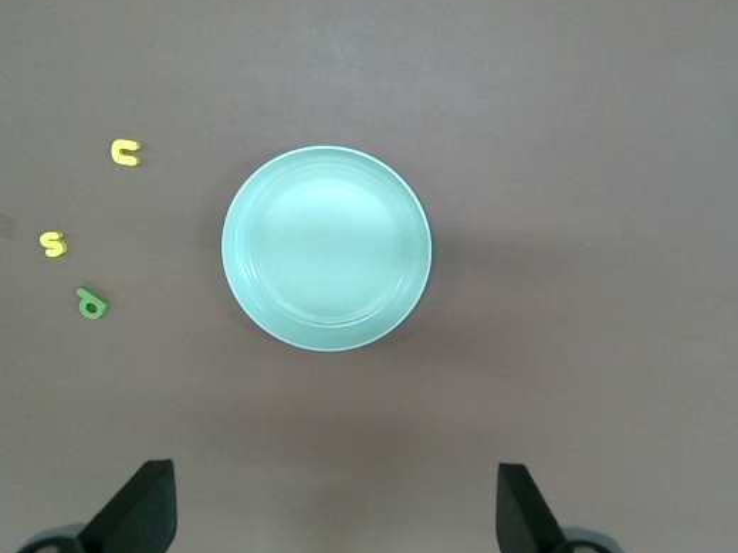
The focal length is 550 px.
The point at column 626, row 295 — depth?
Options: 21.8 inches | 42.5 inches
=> 21.8 inches
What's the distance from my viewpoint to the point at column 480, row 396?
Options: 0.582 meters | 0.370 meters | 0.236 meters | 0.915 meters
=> 0.582 meters
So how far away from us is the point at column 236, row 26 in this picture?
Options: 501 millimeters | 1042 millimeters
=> 501 millimeters
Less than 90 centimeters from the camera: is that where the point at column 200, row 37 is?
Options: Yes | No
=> Yes
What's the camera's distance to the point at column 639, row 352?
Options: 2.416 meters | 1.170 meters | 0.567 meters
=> 0.567 meters
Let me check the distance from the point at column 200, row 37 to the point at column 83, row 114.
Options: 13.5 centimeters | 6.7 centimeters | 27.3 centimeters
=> 13.5 centimeters
